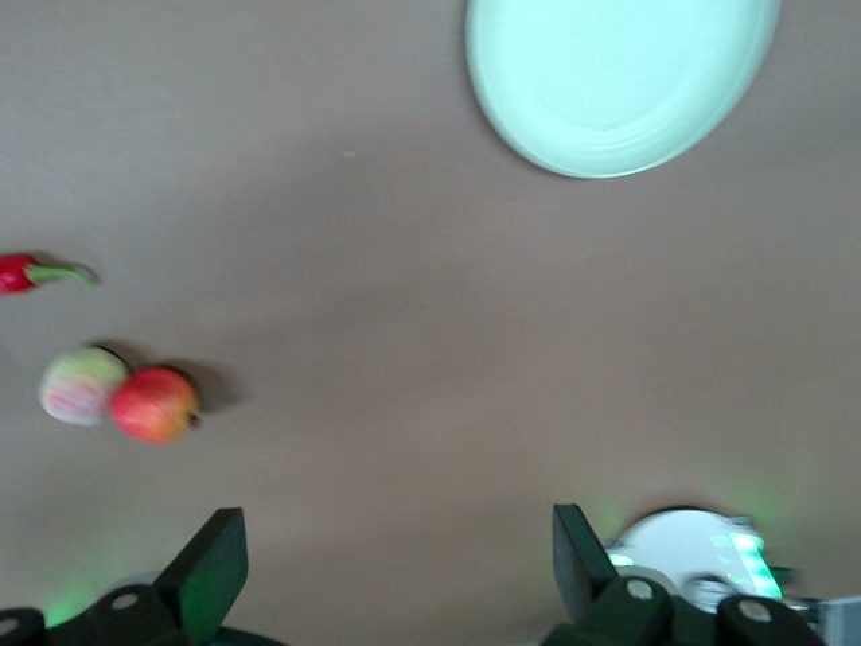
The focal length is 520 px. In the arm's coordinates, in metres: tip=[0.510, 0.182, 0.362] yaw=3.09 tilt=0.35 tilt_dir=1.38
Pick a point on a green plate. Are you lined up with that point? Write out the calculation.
Green plate: at (619, 74)
Going straight down, the gripper lands at: (436, 214)
Offset right in the image ≈ 0.151 m
Offset up in the image ≈ 0.118 m
Image right, in the arm's axes = (cos(yaw), sin(yaw)) = (cos(3.09), sin(3.09)) = (-0.999, 0.052)
Image up, in the arm's axes = (-sin(yaw), cos(yaw)) = (-0.052, -0.999)
Move = offset right × image right + offset up × image up = 0.151 × (-0.999, 0.052) + 0.118 × (-0.052, -0.999) = (-0.157, -0.110) m
Target = tip + move = (0.510, 0.182) + (-0.157, -0.110) = (0.353, 0.072) m
Distance to move = √((-0.157)² + (-0.110)²) = 0.192 m
Lined up (within 0.02 m)? 0.192 ≥ 0.02, so no
